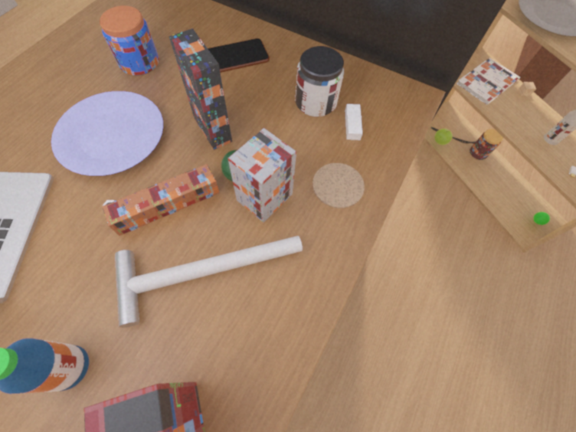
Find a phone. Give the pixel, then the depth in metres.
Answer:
(240, 54), 0.730 metres

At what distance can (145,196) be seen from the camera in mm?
530

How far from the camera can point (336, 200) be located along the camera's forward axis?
583 millimetres

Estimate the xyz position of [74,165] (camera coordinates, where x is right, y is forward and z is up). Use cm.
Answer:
(-37.7, 58.2, 8.9)

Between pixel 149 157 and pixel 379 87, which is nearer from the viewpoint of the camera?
pixel 149 157

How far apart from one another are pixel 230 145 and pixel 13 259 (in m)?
0.392

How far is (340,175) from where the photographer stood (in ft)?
1.987

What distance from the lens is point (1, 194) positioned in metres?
0.555

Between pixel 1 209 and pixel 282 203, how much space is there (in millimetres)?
463

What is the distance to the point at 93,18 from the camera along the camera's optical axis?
77.8 centimetres

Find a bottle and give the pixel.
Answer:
[34, 366]

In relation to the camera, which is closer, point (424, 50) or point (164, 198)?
point (164, 198)

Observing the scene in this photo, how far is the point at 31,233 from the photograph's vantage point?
535 mm

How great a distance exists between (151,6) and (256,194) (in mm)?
646

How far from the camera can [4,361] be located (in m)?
0.337

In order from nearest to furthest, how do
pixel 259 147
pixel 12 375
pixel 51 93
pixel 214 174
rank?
pixel 12 375, pixel 259 147, pixel 214 174, pixel 51 93

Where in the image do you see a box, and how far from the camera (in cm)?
[202, 86], 49.3 cm

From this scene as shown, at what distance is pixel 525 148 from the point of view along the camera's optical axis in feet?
4.016

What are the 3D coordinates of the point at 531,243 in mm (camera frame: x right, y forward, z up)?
(1024, 1409, -114)

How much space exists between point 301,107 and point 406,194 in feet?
3.258
